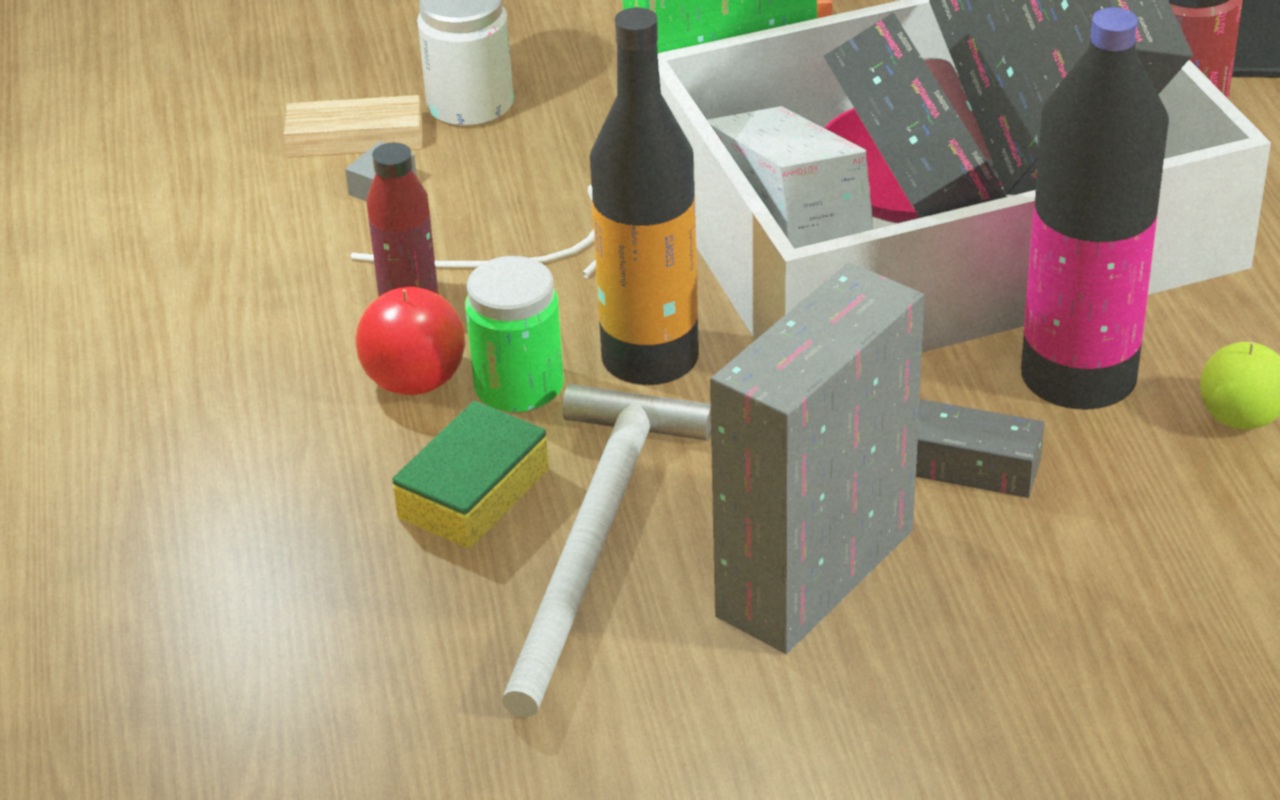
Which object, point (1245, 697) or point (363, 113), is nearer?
point (1245, 697)

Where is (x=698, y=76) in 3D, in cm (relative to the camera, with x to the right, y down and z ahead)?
(4.8, -26.6, 204.8)

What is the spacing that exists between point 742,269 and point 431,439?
27.6 centimetres

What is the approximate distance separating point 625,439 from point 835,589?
0.21 meters

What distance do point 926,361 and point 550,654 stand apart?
42.6 cm

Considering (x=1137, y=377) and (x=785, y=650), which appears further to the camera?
(x=1137, y=377)

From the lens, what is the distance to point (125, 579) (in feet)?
5.76

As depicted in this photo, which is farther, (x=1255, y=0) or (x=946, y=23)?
(x=1255, y=0)

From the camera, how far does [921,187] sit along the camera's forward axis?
1.85m

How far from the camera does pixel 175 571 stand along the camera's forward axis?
1.76 metres

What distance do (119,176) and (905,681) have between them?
87.5cm

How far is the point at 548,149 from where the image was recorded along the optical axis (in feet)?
7.04

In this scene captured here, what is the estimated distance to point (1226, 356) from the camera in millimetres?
1812

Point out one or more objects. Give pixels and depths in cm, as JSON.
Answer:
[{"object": "jar", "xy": [514, 334], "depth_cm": 182.3}, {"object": "hammer", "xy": [594, 520], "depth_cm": 174.8}]

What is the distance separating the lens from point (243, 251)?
204.8cm

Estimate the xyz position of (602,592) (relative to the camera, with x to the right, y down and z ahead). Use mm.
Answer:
(-26, 134, 1728)

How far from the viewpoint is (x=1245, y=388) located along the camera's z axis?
179.5cm

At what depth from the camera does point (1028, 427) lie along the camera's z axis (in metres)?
1.79
